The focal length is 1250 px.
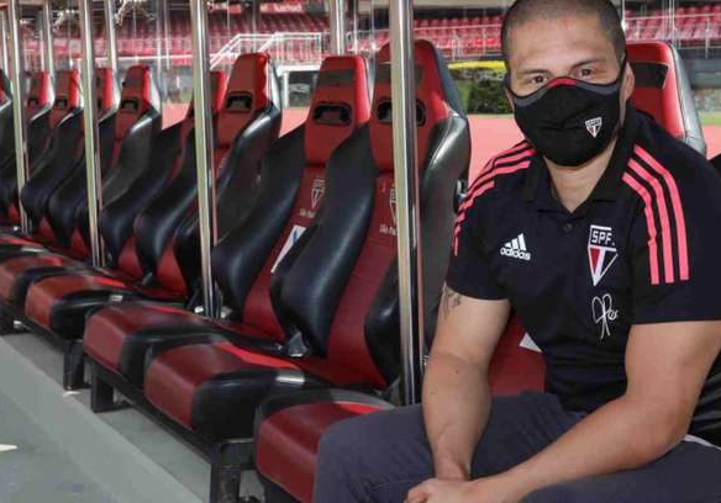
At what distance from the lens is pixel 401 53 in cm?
212

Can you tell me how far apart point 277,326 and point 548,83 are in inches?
64.6

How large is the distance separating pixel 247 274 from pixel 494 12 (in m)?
0.95

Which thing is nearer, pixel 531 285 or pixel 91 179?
pixel 531 285

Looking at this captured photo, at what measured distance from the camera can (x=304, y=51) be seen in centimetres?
390

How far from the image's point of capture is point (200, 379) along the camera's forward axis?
232 cm

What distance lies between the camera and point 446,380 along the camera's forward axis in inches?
65.0

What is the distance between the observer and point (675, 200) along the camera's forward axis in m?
1.44

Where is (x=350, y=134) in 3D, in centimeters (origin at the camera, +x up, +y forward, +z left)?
(27, 289, 2)

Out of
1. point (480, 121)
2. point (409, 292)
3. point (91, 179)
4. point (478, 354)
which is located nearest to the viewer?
point (478, 354)

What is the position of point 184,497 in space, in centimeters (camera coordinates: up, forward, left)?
(-47, 238, 34)

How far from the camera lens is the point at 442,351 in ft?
5.64

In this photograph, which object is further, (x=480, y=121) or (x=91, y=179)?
(x=91, y=179)

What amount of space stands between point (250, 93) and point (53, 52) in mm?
3306

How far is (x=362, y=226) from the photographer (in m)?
2.74

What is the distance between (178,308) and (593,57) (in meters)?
1.81

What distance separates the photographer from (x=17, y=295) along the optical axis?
3.68 m

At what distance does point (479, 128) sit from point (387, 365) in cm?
94

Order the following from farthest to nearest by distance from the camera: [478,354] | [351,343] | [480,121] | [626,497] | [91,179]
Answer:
[91,179]
[480,121]
[351,343]
[478,354]
[626,497]

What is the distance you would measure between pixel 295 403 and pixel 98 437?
979mm

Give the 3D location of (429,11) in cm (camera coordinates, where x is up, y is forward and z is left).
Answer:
(68, 353, -19)

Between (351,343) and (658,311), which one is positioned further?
(351,343)

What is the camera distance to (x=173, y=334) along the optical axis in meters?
2.69
